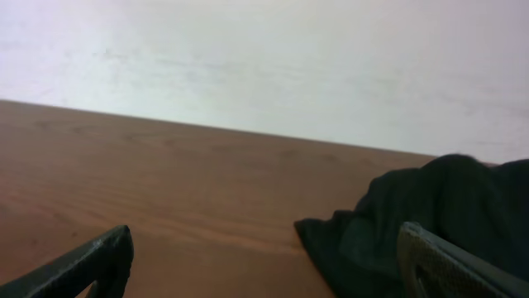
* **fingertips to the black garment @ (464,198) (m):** 0.347
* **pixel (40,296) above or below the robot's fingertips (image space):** below
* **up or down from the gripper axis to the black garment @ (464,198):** down
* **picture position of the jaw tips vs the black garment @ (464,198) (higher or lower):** lower
